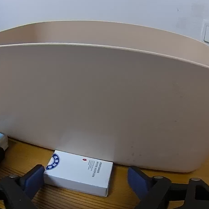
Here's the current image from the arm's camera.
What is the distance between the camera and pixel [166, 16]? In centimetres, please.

Approximately 43.8 cm.

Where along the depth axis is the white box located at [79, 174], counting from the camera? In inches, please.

Approximately 5.4 in.

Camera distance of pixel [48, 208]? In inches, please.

Approximately 4.7 in.

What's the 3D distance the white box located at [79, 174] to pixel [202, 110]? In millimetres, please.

Approximately 111 mm.

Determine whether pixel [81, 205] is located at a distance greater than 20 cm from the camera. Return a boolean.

False

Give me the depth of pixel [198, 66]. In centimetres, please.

Approximately 8.7 cm.

